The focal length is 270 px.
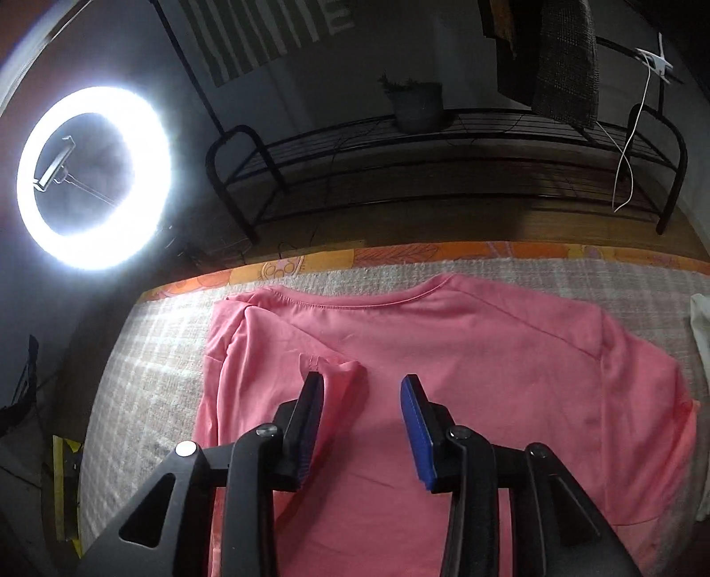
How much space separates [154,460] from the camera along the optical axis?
0.175 metres

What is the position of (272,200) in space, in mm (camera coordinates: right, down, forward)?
(-342, -431, 1023)

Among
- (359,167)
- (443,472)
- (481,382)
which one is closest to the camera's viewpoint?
(443,472)

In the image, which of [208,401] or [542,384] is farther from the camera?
[208,401]

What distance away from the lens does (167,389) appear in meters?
0.219

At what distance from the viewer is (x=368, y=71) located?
2.403ft

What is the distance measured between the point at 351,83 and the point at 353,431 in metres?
1.116

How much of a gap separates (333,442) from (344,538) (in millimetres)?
63

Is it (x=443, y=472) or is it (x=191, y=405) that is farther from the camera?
(x=191, y=405)

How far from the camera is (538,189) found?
67.0cm

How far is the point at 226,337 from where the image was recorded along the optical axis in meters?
0.226

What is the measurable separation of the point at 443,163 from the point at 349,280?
864mm

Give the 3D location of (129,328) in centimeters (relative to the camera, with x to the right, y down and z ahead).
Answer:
(-36.1, 3.6, 32.3)

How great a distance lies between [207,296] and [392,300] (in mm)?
213

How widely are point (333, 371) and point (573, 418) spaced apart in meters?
0.154

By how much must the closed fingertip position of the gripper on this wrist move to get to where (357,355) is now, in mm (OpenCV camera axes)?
(0, -4, 52)

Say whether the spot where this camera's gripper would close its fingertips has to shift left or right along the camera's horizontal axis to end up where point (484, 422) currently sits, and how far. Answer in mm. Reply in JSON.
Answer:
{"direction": "right", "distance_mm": 70}

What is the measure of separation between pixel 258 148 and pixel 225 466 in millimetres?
1062

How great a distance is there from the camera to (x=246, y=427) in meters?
0.171

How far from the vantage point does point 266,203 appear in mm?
996

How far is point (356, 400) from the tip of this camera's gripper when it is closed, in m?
0.041

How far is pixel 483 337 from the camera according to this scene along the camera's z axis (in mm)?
159

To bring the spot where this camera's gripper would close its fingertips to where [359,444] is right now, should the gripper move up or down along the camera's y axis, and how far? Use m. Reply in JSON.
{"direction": "down", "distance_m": 0.045}

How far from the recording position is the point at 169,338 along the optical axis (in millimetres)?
264

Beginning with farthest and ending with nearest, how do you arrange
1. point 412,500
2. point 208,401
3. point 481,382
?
1. point 208,401
2. point 481,382
3. point 412,500

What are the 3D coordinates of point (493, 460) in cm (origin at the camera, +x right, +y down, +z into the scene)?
(3.8, 4.3, 6.0)
